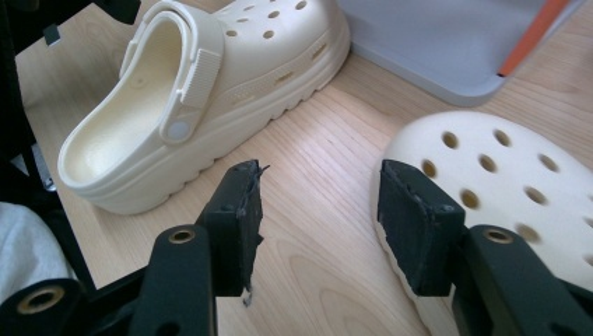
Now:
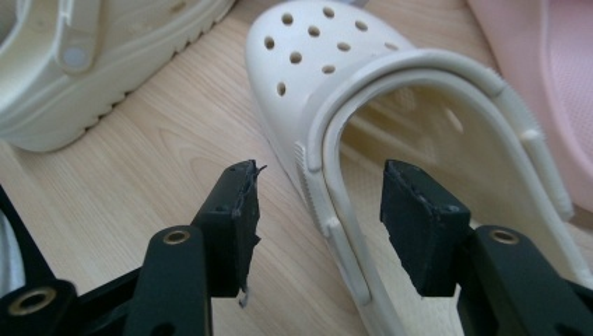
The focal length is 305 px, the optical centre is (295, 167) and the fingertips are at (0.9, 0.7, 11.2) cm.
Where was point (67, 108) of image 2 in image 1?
[158, 177]
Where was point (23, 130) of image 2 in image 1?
[114, 197]
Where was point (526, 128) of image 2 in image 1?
out of view
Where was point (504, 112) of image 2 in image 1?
out of view
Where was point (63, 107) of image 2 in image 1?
[155, 176]
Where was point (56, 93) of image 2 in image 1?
[153, 162]
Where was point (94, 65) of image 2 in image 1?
[193, 135]
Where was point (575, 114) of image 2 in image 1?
out of view
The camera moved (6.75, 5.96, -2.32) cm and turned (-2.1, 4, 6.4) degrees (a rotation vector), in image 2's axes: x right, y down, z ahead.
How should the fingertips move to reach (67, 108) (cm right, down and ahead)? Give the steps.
In image 1: (158, 177)
Lens distortion: small
Corrected for the turn = (158, 177) rotated by (2.1, -4, -6.4) degrees = (133, 183)
Shift in y = 183 - 108 = 75 px
Pixels from centre = 183 - 167 = 16 px
Depth = (focal length * move down - pixels from centre * move ahead) / shift = (305 * 5.96 - 16 * (-2.32)) / 75 = (1817.8 - (-37.12)) / 75 = 1854.92 / 75 = 24.7 cm
Right of the camera: about -18.7 cm
Down from the camera: about -4.9 cm
Offset = (right, down, depth) - fingertips = (-18.7, -4.9, 24.7) - (0.9, 0.7, 11.2) = (-19.6, -5.6, 13.5) cm
Between the fingers? no
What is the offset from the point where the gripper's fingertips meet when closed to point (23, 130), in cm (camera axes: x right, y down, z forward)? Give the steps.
In image 1: (114, 197)
Lens distortion: small
Corrected for the turn = (114, 197) rotated by (2.1, -4, -6.4) degrees = (89, 209)
Shift in y = 209 - 130 = 79 px
Pixels from centre = 209 - 167 = 42 px
Depth = (focal length * move down - pixels from centre * move ahead) / shift = (305 * 5.96 - 42 * (-2.32)) / 79 = (1817.8 - (-97.44)) / 79 = 1915.24 / 79 = 24.2 cm
Right of the camera: about -21.9 cm
Down from the camera: about -3.0 cm
Offset = (right, down, depth) - fingertips = (-21.9, -3.0, 24.2) - (0.9, 0.7, 11.2) = (-22.8, -3.7, 13.0) cm
Between the fingers? no
